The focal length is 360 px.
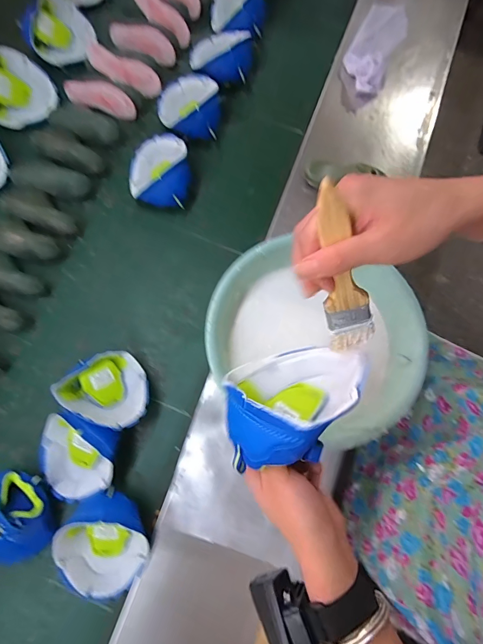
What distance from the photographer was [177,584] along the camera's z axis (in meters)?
0.538

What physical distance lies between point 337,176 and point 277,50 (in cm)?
35.4

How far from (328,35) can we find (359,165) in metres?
0.409

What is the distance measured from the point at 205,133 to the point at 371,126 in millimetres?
355

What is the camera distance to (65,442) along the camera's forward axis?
585 mm

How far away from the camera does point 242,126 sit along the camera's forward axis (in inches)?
30.01

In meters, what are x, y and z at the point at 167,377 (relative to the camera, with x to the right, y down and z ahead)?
(-0.131, 0.097, 0.632)

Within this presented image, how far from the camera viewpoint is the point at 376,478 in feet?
2.022

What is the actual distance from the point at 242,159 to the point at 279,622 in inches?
29.08

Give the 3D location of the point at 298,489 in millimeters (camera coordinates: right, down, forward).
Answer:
(46, 137, 295)

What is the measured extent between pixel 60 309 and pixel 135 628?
0.510 m

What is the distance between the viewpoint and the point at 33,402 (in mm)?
613

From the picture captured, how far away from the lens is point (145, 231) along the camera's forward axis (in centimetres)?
70.3

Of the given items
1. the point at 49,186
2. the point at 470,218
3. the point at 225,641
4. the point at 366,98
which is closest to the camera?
the point at 470,218

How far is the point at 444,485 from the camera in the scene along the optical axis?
0.424m

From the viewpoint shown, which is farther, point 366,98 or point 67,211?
point 366,98

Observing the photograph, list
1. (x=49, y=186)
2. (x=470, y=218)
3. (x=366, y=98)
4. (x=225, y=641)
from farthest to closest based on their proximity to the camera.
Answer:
(x=366, y=98)
(x=49, y=186)
(x=225, y=641)
(x=470, y=218)

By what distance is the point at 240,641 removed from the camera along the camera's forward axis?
52.7 centimetres

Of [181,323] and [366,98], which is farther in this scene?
[366,98]

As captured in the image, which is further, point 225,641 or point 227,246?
point 227,246

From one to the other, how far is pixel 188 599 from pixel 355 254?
56.6cm

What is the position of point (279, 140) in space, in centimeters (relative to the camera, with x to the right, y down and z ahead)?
(8.0, -38.5, 76.6)

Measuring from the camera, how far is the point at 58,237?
66.8cm
